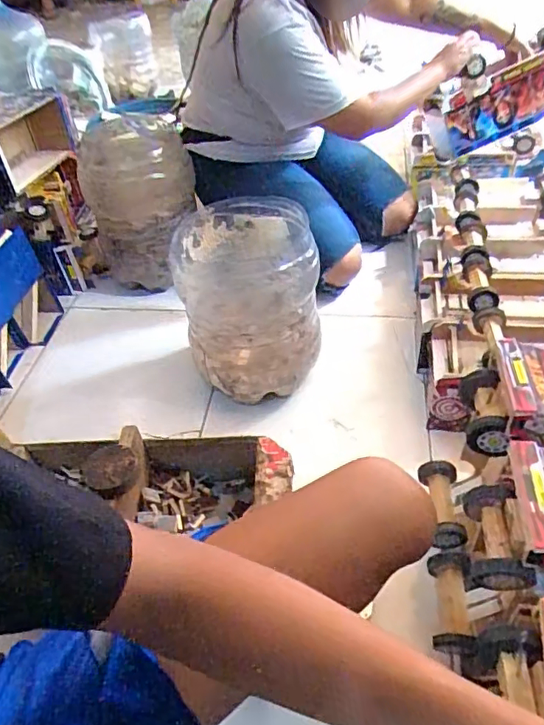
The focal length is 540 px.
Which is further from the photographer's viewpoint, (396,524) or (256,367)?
(256,367)

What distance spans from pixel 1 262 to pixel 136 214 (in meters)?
0.29

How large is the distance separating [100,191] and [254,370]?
55.6 centimetres

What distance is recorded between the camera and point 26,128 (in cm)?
131.0

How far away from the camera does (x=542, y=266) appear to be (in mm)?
1012

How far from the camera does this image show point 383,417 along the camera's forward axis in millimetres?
961

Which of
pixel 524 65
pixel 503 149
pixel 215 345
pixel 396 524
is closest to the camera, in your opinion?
pixel 396 524

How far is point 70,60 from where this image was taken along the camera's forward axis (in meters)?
1.97

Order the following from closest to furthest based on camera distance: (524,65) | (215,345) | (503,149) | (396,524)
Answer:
(396,524)
(215,345)
(524,65)
(503,149)

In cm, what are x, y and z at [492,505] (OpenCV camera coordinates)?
(20.0, 13.1, 48.8)

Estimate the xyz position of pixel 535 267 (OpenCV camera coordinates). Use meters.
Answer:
(0.496, -0.180, 1.009)

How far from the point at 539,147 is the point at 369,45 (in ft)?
2.86

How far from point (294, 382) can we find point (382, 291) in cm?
42.8

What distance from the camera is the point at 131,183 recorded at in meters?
1.12

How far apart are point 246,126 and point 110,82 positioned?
153.2 cm

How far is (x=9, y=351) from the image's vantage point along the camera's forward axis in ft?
3.72

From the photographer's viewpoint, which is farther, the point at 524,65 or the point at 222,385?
the point at 524,65

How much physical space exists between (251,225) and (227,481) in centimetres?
46.3

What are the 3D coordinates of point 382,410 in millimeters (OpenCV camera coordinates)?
(200, 87, 967)

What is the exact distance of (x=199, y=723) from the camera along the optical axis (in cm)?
41.1

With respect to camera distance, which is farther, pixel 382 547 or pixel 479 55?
pixel 479 55

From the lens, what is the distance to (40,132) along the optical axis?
4.344 feet

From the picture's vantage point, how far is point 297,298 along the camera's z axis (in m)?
0.87
